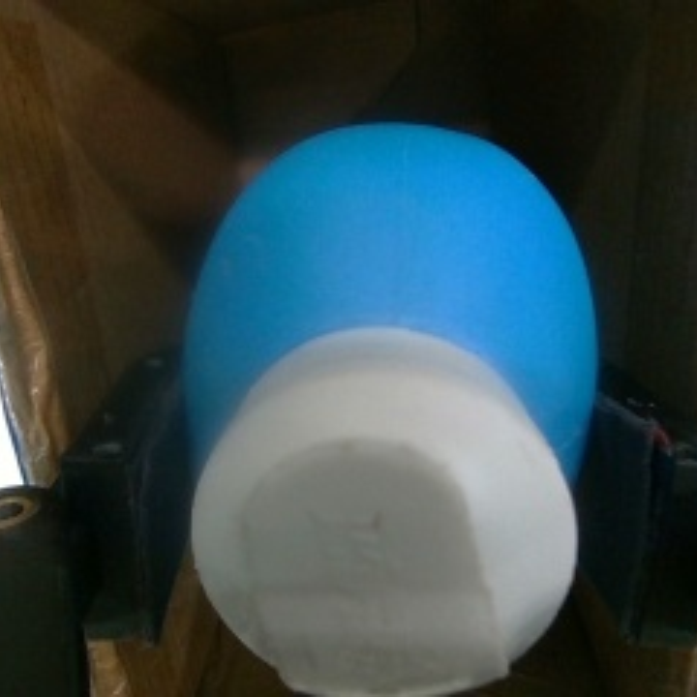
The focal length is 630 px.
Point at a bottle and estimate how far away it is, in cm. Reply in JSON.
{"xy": [393, 326], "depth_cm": 7.0}
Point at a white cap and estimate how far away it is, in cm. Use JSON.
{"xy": [384, 509], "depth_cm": 5.8}
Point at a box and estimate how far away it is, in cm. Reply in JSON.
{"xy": [106, 108], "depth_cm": 11.4}
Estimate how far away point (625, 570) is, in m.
0.08
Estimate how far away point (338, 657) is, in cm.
6.3
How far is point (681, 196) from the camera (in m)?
0.08
